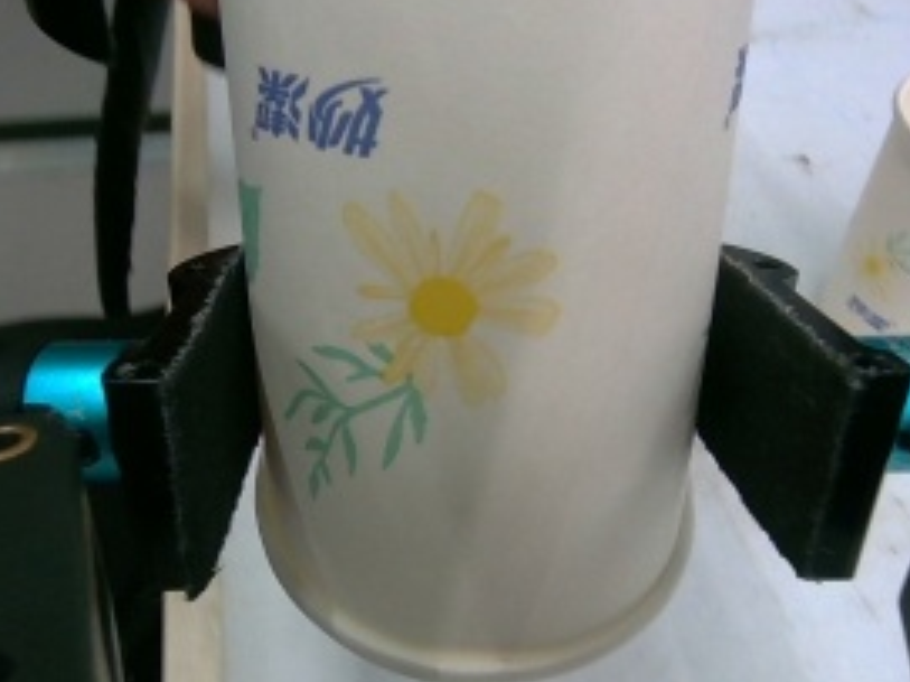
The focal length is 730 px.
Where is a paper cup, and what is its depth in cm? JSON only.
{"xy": [488, 75], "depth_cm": 6.6}
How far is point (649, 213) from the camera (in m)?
0.075
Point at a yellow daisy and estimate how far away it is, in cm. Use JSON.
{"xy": [458, 290], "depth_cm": 7.5}
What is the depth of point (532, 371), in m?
0.078
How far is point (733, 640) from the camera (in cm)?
18.3
